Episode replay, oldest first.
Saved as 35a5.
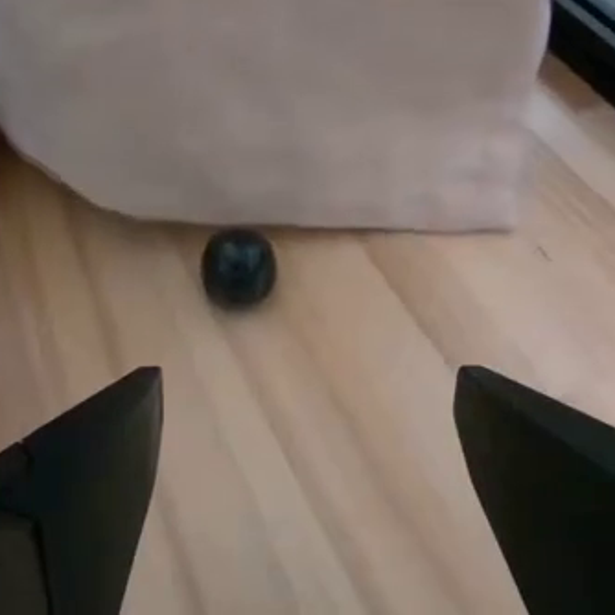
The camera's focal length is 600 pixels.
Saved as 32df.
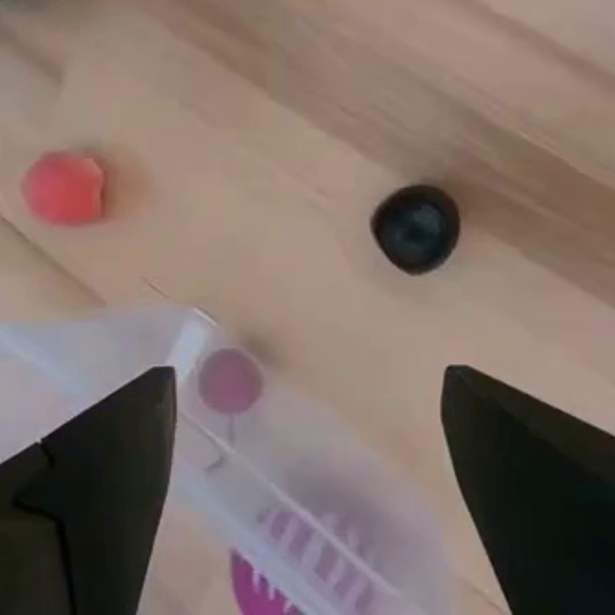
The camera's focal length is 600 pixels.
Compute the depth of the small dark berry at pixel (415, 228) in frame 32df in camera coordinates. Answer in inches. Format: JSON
{"result_in": 6.9}
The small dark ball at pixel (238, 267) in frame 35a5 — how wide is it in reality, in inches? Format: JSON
{"result_in": 0.9}
